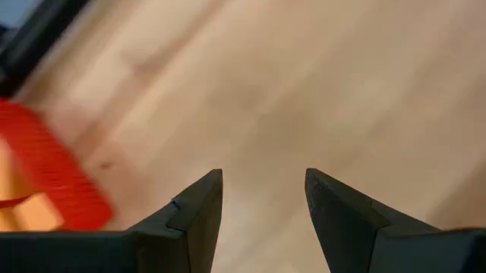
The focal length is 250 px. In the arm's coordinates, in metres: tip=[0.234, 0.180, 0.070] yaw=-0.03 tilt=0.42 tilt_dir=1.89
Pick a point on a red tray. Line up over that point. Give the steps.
Red tray: at (58, 178)
Where the gripper would land: (274, 168)
Offset right in the image ≈ -0.168 m
Offset up in the image ≈ -0.008 m
Image right, in the arm's axes = (cos(yaw), sin(yaw)) = (cos(-0.03), sin(-0.03)) = (1.000, -0.030)
Image up, in the arm's axes = (-sin(yaw), cos(yaw)) = (0.030, 1.000)
Move = offset right × image right + offset up × image up = -0.168 × (1.000, -0.030) + (-0.008) × (0.030, 1.000) = (-0.168, -0.003) m
Target = tip + move = (0.234, 0.180) + (-0.168, -0.003) = (0.066, 0.177) m
Distance to move = √((-0.168)² + (-0.003)²) = 0.168 m
Already lined up (within 0.02 m)? 0.168 ≥ 0.02, so no
